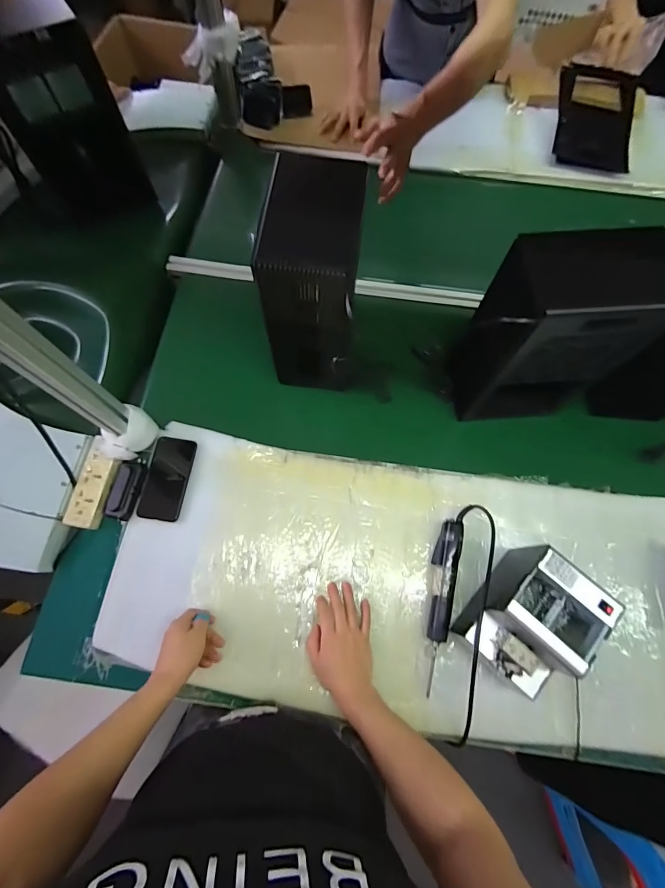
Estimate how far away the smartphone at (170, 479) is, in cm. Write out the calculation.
Edge pixels: (177, 438), (155, 520)
Actual size across the view ≈ 15.9 cm
Size in the image = √((177 − 155)² + (520 − 438)²) = 85 px
Focal length ≈ 380 px
Distance = focal length × actual size / size in the image = 380 × 15.9 / 85 = 71.1 cm
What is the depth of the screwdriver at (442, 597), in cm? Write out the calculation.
Edge pixels: (454, 518), (426, 697)
Actual size across the view ≈ 30.7 cm
Size in the image = √((454 − 426)² + (697 − 518)²) = 181 px
Distance = focal length × actual size / size in the image = 380 × 30.7 / 181 = 64.5 cm
